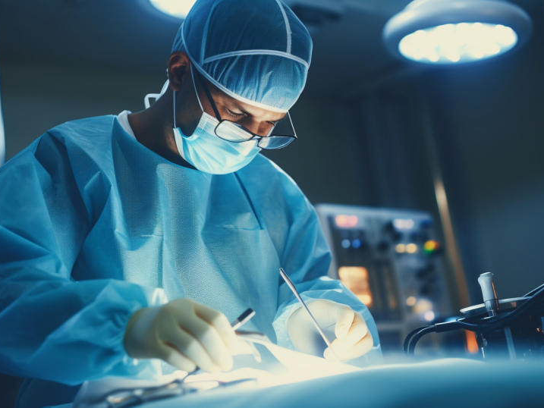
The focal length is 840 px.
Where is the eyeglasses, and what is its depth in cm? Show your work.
Location: (246, 135)
Endpoints: (196, 91), (293, 141)
Span in the image = √((293 − 196)² + (141 − 91)²) = 109 px
Real span ≈ 17.3 cm
Distance = focal length × real span ÷ span in the image = 840 × 17.3 ÷ 109 = 133.3 cm
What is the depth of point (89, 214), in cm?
121.8
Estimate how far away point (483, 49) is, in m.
1.752
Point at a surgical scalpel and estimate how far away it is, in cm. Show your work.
Location: (303, 305)
Endpoints: (279, 268), (330, 346)
Span in the image = √((330 − 279)² + (346 − 268)²) = 93 px
Real span ≈ 13.2 cm
Distance = focal length × real span ÷ span in the image = 840 × 13.2 ÷ 93 = 119.2 cm
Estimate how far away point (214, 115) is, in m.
1.297
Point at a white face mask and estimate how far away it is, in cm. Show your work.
Location: (212, 145)
Endpoints: (173, 120), (243, 166)
Span in the image = √((243 − 173)² + (166 − 120)²) = 84 px
Real span ≈ 13.5 cm
Distance = focal length × real span ÷ span in the image = 840 × 13.5 ÷ 84 = 135.0 cm
